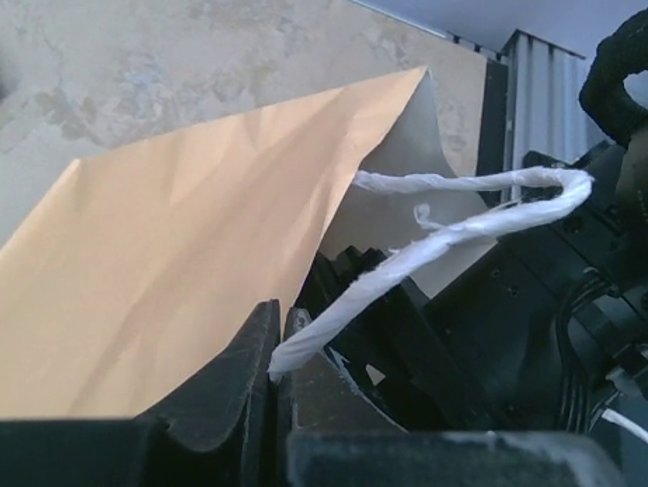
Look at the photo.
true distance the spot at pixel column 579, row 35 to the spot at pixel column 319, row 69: 35.0 cm.
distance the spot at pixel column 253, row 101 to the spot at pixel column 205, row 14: 12.1 cm.
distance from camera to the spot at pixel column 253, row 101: 53.0 cm.
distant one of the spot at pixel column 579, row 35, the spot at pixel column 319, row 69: The spot at pixel column 579, row 35.
